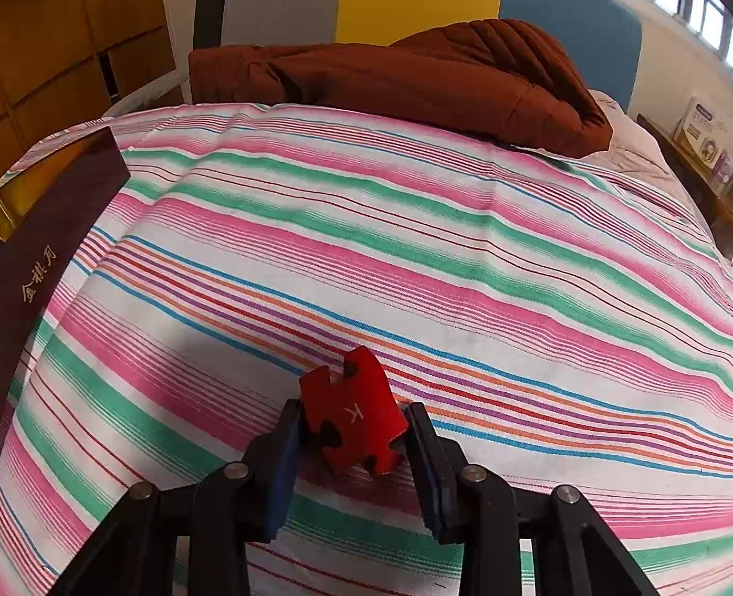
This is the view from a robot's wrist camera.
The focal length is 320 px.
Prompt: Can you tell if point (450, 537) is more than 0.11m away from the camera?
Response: nope

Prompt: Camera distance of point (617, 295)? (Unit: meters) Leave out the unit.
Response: 0.165

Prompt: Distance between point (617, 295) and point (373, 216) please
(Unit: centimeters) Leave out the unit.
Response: 16.7

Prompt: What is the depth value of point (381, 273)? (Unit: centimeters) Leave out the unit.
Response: 15.9

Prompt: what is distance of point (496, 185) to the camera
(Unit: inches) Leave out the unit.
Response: 8.4

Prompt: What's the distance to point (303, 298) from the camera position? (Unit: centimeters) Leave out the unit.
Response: 14.7

